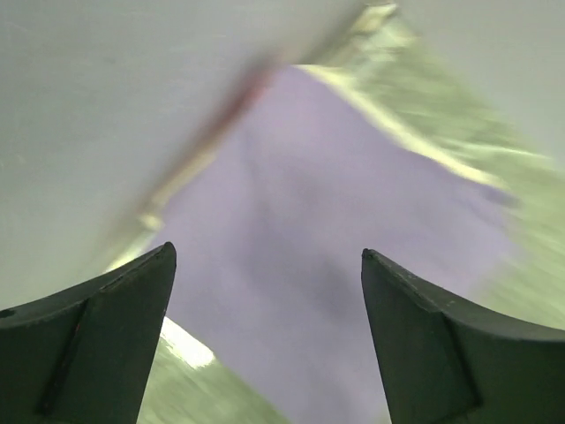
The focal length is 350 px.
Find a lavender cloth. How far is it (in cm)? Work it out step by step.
Position in the image: (306, 185)
Edge pixels: (230, 367), (402, 148)
Apparent span = sqrt((402 - 230)^2 + (367 - 148)^2) = 278 px
Physical span ≈ 23.8 cm
Depth = focal length * physical span / apparent span = 350 * 23.8 / 278 = 30.0 cm
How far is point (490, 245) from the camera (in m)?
0.291
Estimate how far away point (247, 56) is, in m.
0.260
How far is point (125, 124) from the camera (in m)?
0.204
